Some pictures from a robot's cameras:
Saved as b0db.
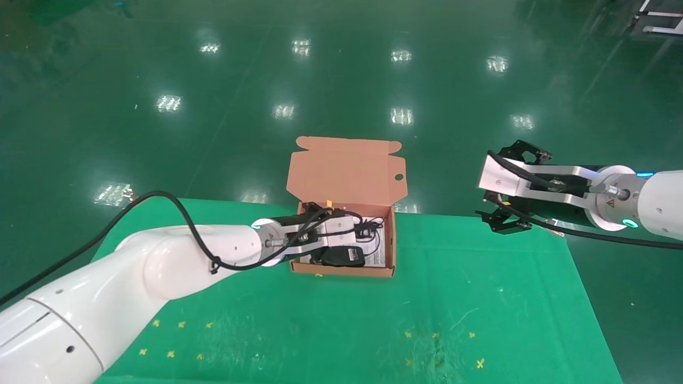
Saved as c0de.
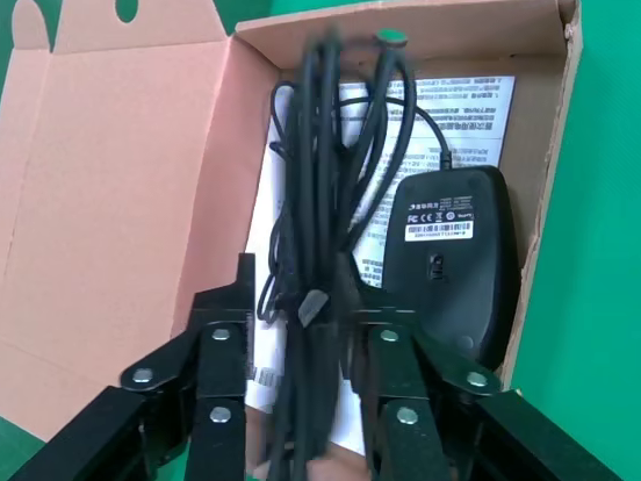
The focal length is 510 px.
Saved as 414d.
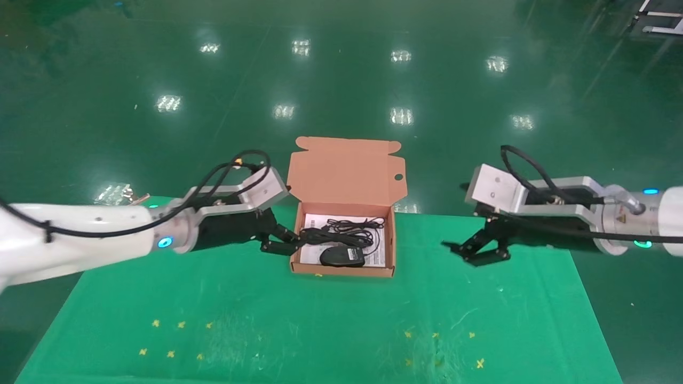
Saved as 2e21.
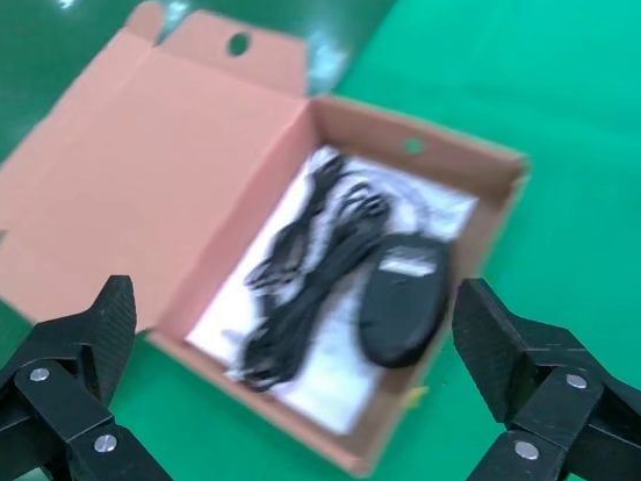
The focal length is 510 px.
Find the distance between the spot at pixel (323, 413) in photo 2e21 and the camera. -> 35.4 cm.
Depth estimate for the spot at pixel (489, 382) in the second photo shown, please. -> 11.0 cm.
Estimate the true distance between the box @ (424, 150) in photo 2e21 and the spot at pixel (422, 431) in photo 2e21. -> 20.9 cm.
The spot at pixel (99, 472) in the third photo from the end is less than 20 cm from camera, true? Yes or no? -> Yes.
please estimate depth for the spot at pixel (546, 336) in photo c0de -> 22.1 cm.
